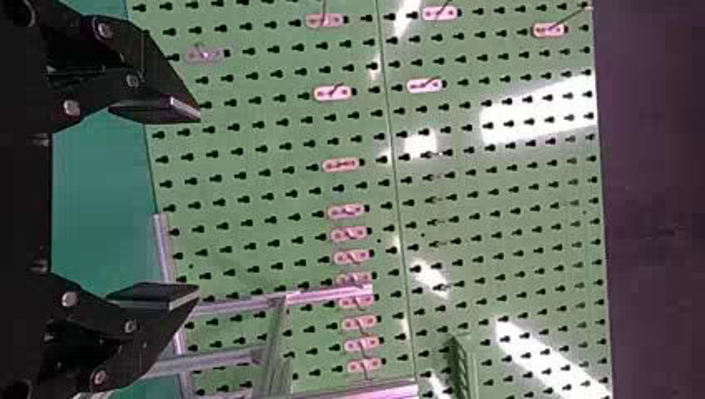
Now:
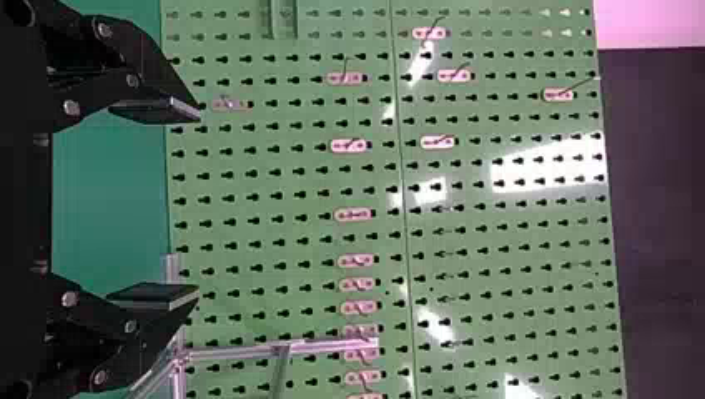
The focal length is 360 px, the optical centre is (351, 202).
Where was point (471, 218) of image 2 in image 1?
[460, 163]
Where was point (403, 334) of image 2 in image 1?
[396, 280]
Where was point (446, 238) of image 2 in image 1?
[436, 184]
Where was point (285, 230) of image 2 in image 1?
[272, 183]
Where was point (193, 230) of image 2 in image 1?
[179, 188]
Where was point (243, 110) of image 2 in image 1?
[220, 60]
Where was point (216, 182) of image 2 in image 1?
[198, 138]
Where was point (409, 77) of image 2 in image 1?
[393, 16]
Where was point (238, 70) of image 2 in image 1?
[210, 16]
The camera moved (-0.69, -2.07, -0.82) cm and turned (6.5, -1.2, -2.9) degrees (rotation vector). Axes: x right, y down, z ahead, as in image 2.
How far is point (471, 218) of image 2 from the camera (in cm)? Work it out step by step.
In image 1: (460, 163)
Lens distortion: small
With the camera's turn undone = (460, 163) rotated by (-6.5, 1.2, 2.9) degrees = (469, 210)
Disparity in y = 210 - 218 = -8 px, too small to triangulate
Depth by eye ≈ 80.5 cm
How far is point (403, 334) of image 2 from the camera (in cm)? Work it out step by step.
In image 1: (396, 280)
Lens distortion: small
With the camera's turn undone = (396, 280) rotated by (-6.5, 1.2, 2.9) degrees = (400, 327)
Disparity in y = 327 - 334 = -7 px, too small to triangulate
Depth by eye ≈ 77.9 cm
